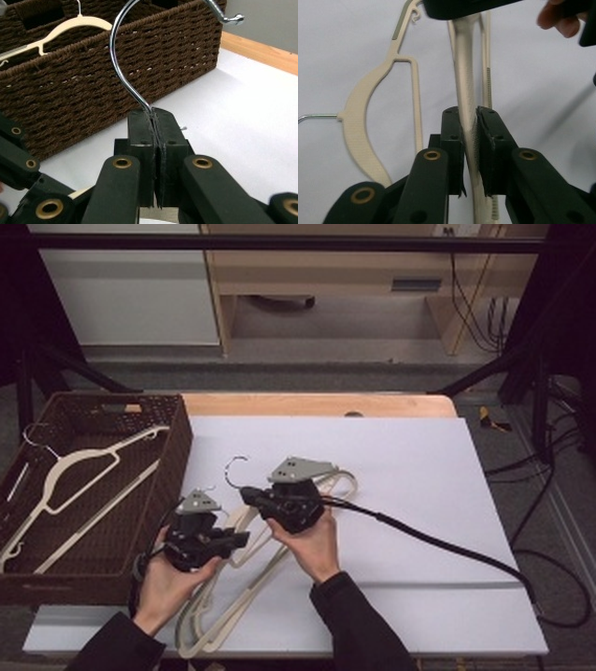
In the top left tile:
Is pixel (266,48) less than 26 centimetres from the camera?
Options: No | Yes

No

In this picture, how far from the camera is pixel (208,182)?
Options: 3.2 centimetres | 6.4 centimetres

6.4 centimetres

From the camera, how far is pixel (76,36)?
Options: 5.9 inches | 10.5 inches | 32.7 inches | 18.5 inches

18.5 inches

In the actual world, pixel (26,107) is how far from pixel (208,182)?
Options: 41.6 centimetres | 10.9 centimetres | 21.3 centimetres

21.3 centimetres

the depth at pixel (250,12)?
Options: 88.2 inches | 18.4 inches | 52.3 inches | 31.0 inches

52.3 inches

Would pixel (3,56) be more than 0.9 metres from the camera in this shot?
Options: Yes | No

No

